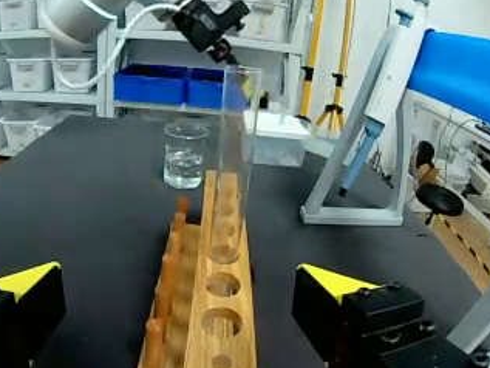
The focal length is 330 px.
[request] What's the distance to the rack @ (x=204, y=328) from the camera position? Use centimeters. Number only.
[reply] 16
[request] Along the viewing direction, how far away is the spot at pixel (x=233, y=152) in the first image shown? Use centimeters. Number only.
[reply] 18
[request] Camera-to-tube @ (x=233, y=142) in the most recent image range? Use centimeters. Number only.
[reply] 18
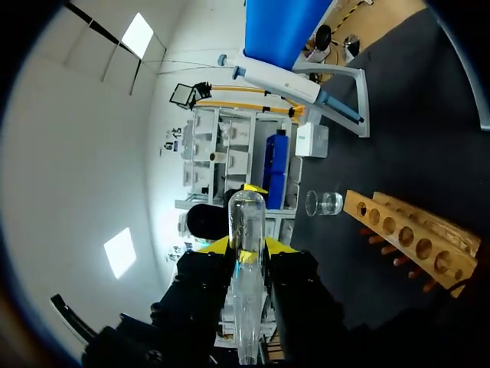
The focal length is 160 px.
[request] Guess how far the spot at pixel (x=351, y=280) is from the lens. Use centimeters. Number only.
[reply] 25
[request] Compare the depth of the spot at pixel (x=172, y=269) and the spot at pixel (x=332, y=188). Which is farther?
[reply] spot at pixel (x=172, y=269)
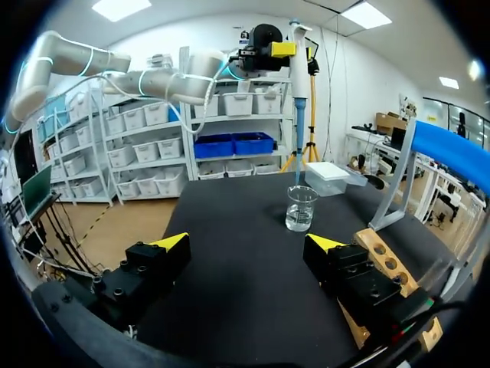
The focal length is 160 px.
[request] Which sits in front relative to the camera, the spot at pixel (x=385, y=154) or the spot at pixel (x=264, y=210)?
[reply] spot at pixel (x=264, y=210)
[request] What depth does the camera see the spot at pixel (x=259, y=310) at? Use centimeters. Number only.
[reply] 17
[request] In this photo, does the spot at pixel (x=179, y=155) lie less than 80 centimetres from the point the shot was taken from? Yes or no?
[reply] no
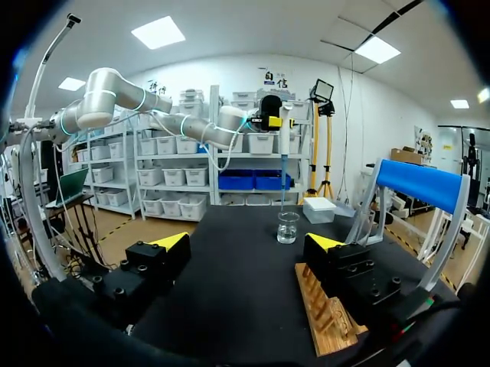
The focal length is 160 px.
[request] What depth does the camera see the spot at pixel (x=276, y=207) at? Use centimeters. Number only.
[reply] 74
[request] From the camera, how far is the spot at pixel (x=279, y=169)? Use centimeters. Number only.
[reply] 238
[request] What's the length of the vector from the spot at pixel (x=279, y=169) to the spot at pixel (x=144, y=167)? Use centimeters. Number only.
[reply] 225
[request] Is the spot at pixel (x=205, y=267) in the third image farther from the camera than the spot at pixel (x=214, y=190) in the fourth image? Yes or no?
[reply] no
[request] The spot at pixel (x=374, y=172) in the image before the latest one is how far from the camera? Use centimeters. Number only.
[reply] 213
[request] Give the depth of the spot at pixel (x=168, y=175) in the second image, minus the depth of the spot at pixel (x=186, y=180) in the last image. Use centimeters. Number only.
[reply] 32
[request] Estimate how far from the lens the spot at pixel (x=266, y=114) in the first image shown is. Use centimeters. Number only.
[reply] 66
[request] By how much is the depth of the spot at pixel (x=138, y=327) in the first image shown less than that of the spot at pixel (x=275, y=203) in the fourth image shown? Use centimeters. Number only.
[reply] 189
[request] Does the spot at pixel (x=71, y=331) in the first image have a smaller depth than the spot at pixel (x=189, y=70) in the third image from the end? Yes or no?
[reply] yes
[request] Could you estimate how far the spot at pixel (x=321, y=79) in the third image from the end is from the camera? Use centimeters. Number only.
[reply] 181
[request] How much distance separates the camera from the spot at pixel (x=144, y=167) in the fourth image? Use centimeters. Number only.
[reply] 239
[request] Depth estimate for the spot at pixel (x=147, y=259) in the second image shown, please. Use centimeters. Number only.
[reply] 231
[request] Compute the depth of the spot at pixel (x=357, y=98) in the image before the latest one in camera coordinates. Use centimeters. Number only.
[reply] 213
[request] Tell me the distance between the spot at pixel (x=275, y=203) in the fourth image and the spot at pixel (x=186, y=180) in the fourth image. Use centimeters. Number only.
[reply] 121
